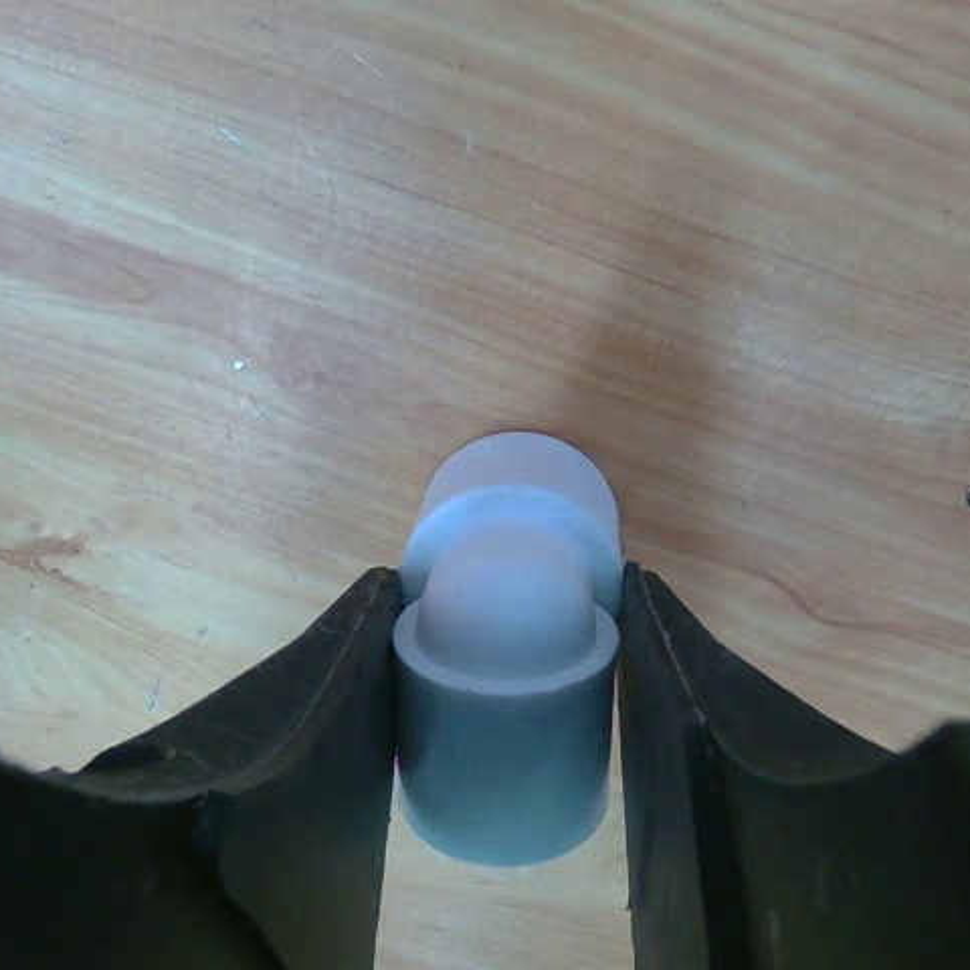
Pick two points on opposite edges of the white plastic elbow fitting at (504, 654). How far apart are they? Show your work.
Physical span ≈ 7.0 cm
Edges: (494, 866), (516, 434)
Apparent span = √((516 - 494)² + (866 - 434)²) = 433 px
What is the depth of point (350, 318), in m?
0.159
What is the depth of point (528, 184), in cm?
14.8
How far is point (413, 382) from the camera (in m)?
0.161
